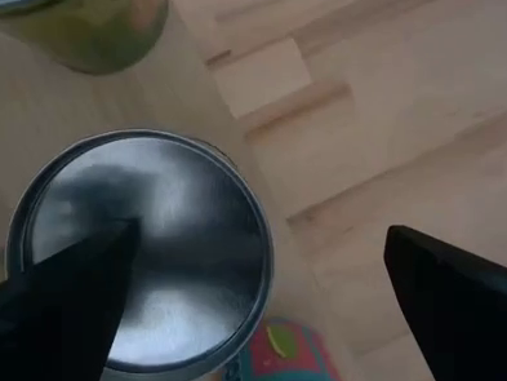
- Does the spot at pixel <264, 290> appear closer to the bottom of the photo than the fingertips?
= yes
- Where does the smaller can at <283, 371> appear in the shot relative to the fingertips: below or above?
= below
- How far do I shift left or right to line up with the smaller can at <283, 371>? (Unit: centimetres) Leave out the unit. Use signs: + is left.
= -1
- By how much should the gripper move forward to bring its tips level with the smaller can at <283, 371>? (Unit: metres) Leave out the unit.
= 0.03
